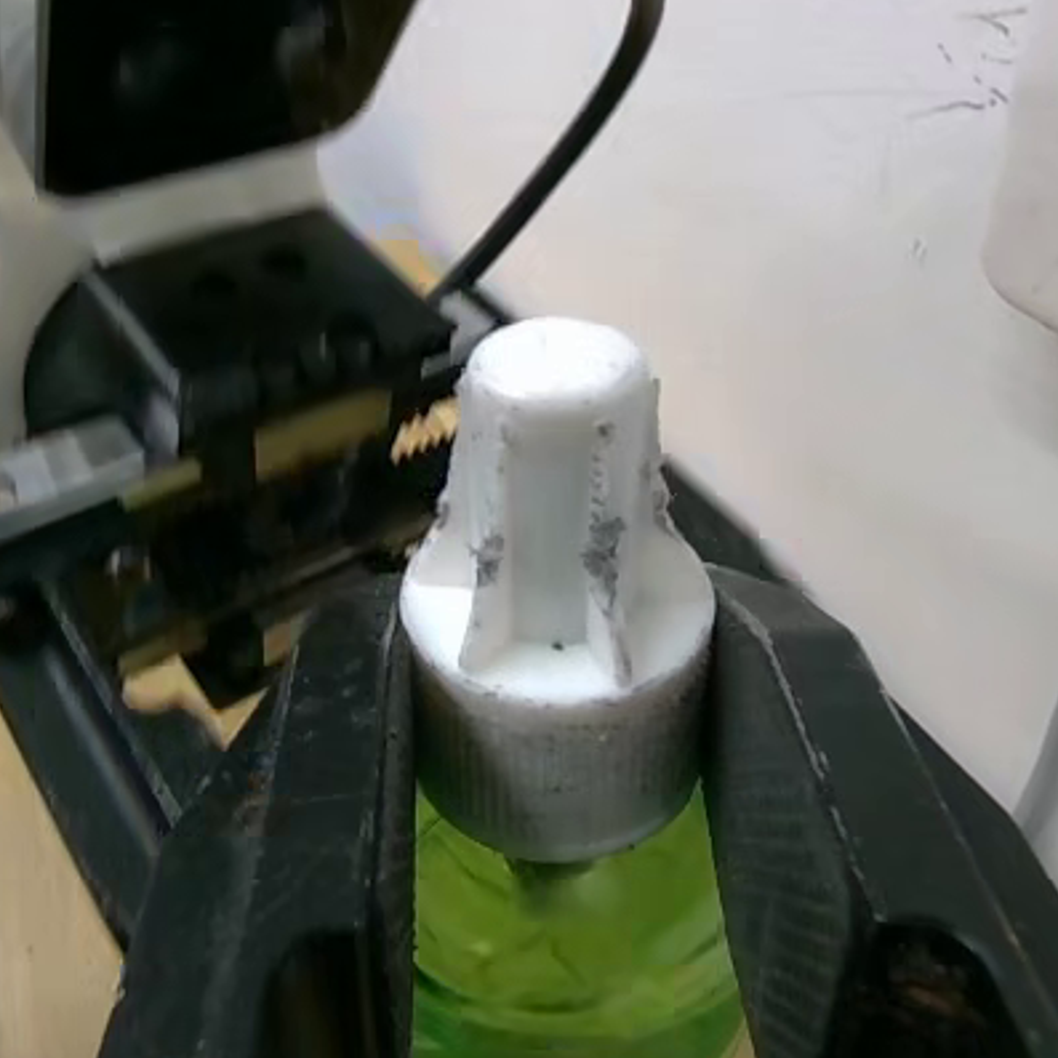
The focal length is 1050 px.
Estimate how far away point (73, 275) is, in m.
0.135
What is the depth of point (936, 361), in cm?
27.8
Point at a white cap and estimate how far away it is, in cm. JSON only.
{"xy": [558, 603], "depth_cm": 7.8}
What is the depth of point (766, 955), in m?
0.072
